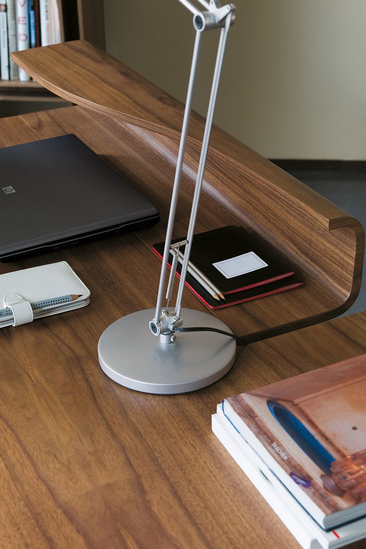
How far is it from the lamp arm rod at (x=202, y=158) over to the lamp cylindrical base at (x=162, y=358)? Around 1 ft.
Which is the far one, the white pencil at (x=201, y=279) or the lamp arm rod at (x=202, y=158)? The white pencil.
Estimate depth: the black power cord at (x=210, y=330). Around 5 ft.
